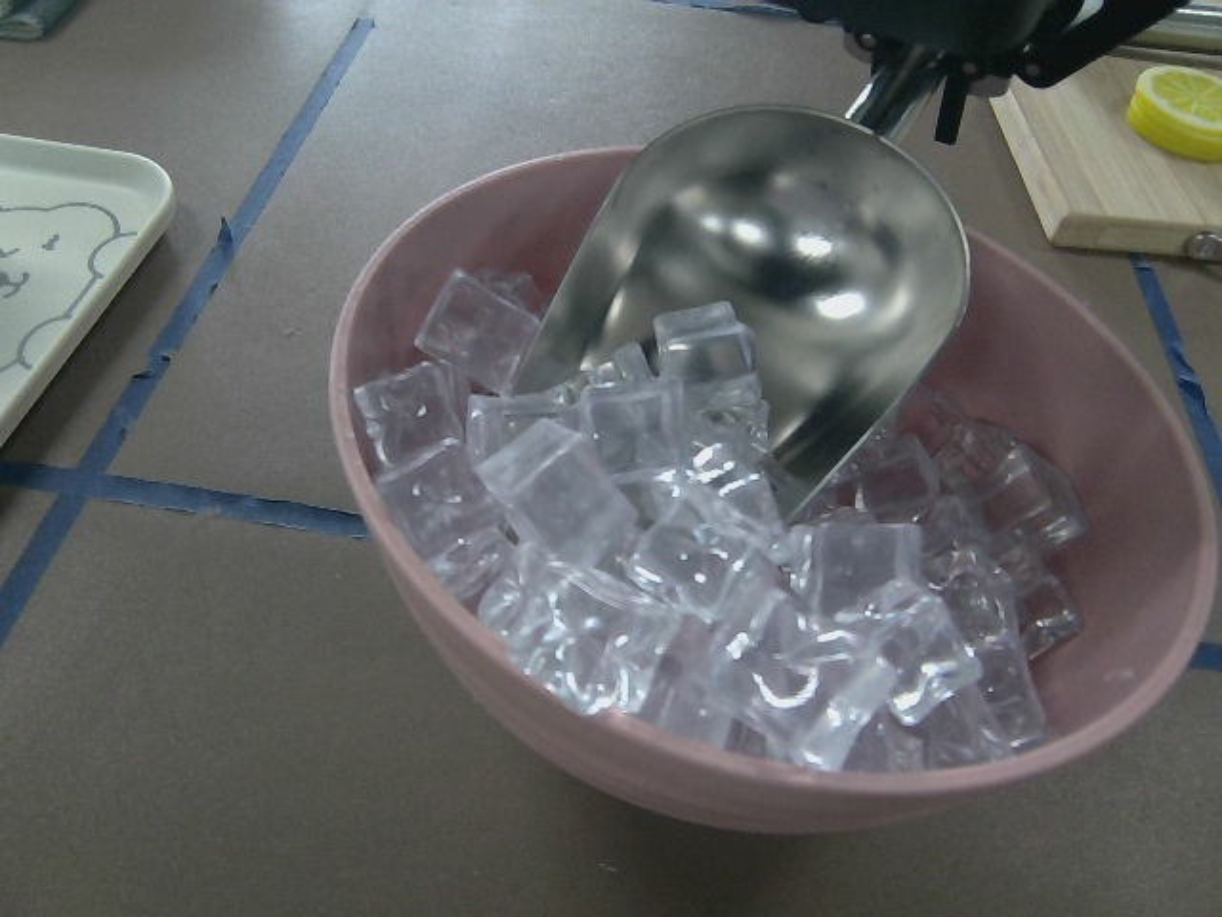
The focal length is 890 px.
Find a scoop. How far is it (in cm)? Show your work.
Location: (783, 211)
Edge pixels: (597, 213), (924, 367)
Size in the image = √((924 − 597)² + (367 − 213)²) = 361 px
True size ≈ 9.7 cm
Depth = focal length × true size / size in the image = 890 × 9.7 / 361 = 23.9 cm
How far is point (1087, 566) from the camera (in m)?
0.223
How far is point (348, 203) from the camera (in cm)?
38.8
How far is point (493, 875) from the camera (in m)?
0.228
